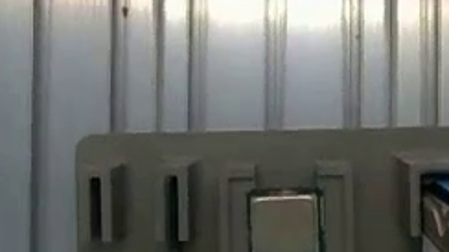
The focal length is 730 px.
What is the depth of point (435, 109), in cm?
37.8
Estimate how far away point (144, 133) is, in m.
0.365
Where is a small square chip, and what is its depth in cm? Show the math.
Position in the image: (284, 225)
Opposite edges: (249, 227), (319, 227)
Span in the image = 319 - 249 = 70 px
Physical span ≈ 3.4 cm
Depth = focal length · physical span / span in the image = 730 · 3.4 / 70 = 35.5 cm
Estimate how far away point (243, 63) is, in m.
0.375
